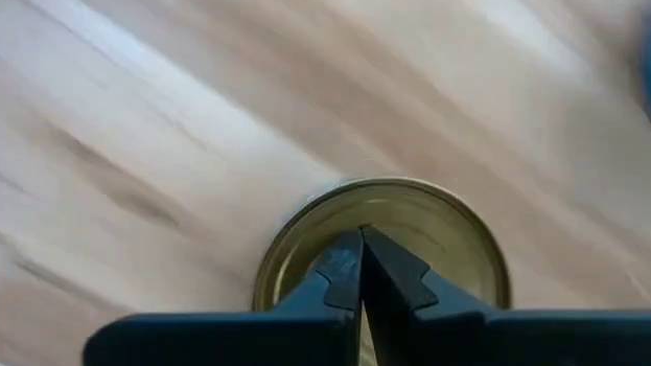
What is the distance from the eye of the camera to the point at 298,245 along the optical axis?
124 mm

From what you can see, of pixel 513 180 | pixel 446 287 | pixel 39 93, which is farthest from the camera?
pixel 513 180

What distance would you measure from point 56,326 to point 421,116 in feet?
0.491

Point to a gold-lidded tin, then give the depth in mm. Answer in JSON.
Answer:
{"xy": [428, 232], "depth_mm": 129}

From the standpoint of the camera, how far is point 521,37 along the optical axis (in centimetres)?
12.8

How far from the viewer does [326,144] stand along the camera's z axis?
12.3 cm

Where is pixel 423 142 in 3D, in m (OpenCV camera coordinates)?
(0.037, -0.015, 0.127)

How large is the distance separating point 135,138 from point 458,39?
4.78 inches

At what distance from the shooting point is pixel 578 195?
0.447ft

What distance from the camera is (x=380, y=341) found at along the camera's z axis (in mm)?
80

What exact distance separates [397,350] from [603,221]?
12.6 centimetres

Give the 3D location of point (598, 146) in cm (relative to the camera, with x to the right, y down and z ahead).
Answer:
(11.1, -1.5, 13.5)

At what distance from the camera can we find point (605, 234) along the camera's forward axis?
139mm

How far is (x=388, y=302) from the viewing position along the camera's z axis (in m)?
0.072

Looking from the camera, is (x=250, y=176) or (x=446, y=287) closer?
(x=446, y=287)

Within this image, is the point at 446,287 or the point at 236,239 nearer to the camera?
the point at 446,287

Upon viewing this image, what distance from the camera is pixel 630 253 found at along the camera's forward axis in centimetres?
14.1

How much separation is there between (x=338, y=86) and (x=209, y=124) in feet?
0.155
